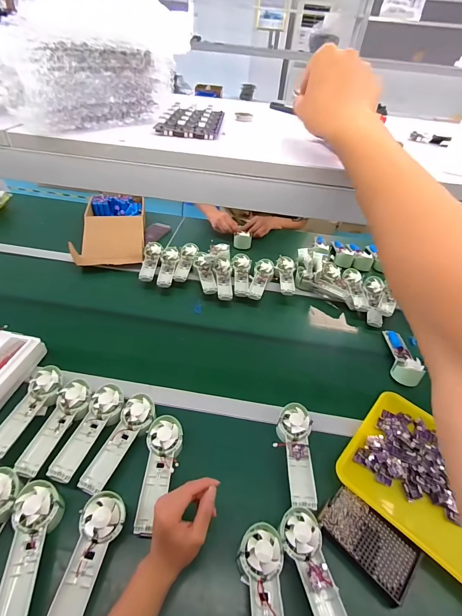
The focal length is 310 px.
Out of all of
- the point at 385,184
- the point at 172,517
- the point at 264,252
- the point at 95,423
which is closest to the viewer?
the point at 385,184

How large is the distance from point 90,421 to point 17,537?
0.183 metres

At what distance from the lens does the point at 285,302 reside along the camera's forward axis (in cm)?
91.1

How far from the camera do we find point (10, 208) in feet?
4.242

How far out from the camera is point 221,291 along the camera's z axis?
88.8 centimetres

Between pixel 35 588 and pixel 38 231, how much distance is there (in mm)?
1430

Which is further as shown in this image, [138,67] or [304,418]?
[304,418]

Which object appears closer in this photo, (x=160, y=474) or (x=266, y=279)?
(x=160, y=474)

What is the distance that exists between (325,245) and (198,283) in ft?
1.636

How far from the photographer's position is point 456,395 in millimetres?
204

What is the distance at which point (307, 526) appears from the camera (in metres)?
0.460

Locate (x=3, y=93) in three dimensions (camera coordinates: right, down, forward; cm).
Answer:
(-28.2, -26.5, 37.9)

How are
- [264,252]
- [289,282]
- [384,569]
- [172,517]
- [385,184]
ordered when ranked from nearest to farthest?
1. [385,184]
2. [172,517]
3. [384,569]
4. [289,282]
5. [264,252]

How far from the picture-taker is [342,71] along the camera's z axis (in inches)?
11.93

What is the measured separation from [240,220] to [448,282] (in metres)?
1.136

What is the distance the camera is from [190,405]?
2.068 feet

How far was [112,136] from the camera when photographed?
37.7cm

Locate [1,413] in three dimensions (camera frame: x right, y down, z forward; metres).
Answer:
(-0.457, 0.210, 0.611)

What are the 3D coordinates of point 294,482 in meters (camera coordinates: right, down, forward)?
(0.108, 0.300, 0.525)

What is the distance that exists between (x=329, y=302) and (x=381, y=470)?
51.1cm

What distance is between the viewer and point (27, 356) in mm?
645

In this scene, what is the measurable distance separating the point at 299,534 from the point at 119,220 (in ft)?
3.383

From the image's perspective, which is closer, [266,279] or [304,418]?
[304,418]
